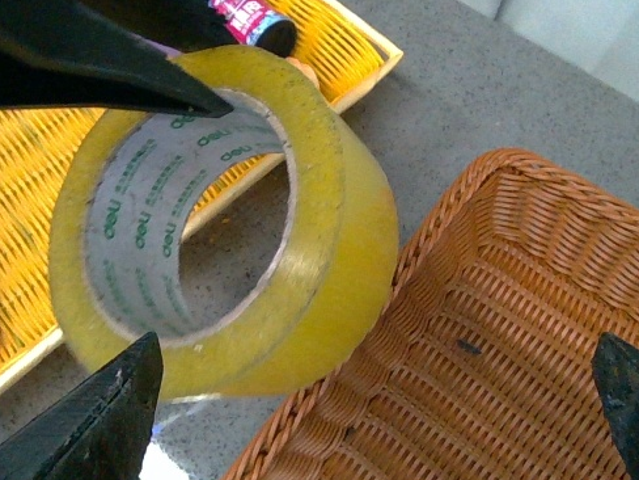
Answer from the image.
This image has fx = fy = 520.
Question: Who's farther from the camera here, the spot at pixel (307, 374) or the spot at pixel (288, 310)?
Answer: The spot at pixel (307, 374).

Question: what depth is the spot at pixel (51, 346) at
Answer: 0.291 m.

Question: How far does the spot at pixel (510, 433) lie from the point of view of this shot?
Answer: 0.313 m.

